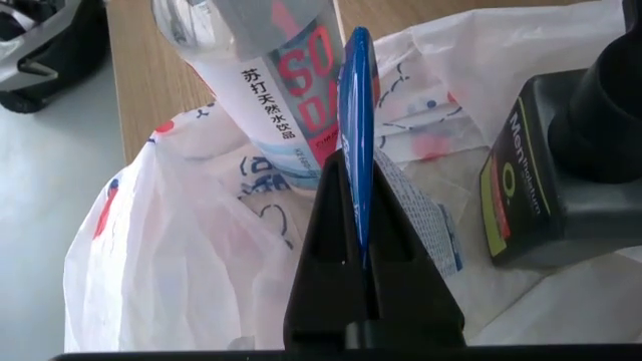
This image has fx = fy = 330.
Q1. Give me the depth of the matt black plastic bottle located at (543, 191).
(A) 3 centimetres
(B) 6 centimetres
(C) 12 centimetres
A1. C

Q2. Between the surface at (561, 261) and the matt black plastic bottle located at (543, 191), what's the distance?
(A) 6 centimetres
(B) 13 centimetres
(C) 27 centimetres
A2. A

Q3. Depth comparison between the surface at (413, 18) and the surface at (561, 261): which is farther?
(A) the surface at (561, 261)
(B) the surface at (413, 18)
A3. B

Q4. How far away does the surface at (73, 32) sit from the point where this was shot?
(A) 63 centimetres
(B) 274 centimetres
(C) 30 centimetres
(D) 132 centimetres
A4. D

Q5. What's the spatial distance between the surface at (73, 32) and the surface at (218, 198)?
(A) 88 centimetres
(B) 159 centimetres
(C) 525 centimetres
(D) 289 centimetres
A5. B

